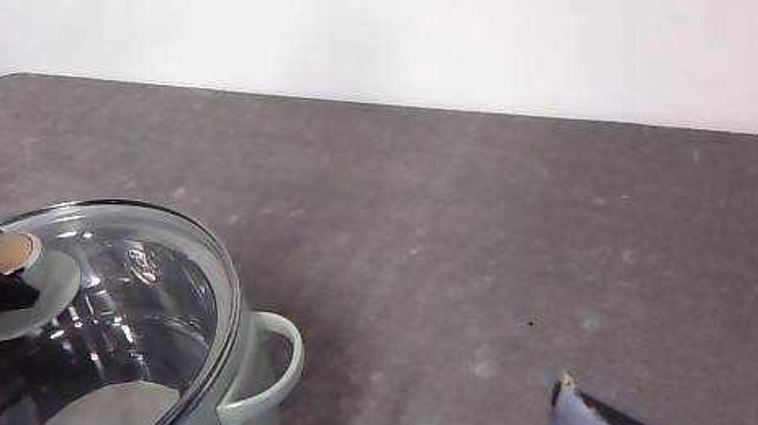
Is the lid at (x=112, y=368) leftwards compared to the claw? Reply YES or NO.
YES.
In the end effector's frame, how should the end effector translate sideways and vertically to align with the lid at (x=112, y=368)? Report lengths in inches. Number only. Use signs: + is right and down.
(-5.2, 7.8)
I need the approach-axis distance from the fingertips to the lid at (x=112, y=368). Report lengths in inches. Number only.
14.2
